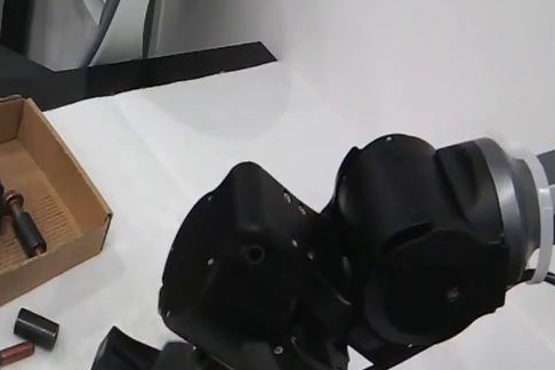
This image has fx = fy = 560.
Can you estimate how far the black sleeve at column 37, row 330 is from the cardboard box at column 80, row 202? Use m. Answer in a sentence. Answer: The real-world distance between the cardboard box and the black sleeve is approximately 0.132 metres.
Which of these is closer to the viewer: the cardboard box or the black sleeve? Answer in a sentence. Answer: Between the cardboard box and the black sleeve, the one closer to the camera is the black sleeve.
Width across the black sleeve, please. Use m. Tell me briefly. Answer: Measured across, the black sleeve comes to 0.019 metres.
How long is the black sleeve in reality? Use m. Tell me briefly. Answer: Tip to tip, the black sleeve measures about 0.031 metres.
